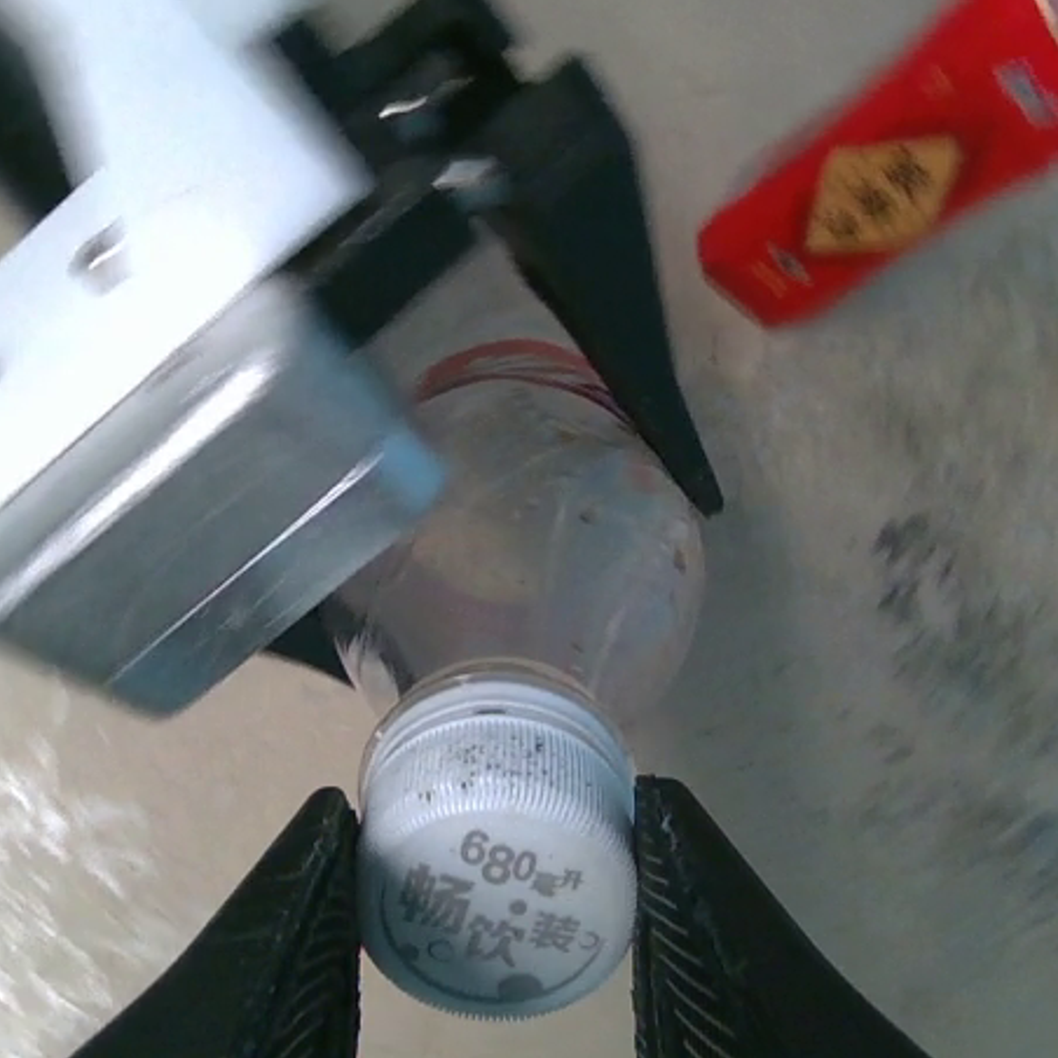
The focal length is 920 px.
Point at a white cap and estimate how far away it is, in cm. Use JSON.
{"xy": [499, 876], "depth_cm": 8.5}
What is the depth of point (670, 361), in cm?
15.3
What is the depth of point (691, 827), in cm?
8.2
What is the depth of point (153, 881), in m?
0.30
